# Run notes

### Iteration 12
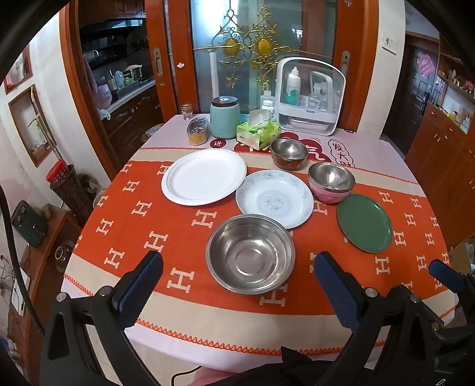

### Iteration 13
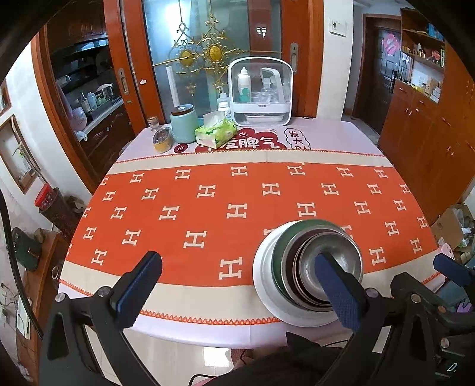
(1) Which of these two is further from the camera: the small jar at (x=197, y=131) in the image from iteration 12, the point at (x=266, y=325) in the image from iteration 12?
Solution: The small jar at (x=197, y=131) in the image from iteration 12
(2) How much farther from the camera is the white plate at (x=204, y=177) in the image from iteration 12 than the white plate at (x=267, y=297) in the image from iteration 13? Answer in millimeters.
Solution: 205mm
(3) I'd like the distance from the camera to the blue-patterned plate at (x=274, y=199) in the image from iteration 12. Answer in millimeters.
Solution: Approx. 432mm
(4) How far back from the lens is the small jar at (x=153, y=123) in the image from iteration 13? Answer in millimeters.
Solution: Approx. 778mm
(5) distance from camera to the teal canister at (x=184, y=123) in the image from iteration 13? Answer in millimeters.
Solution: Approx. 610mm
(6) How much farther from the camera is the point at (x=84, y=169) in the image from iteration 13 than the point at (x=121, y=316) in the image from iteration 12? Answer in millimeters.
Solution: 966mm
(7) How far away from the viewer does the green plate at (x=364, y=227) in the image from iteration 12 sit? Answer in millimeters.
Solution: Approx. 365mm
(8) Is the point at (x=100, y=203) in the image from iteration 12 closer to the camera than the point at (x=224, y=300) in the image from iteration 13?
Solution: No
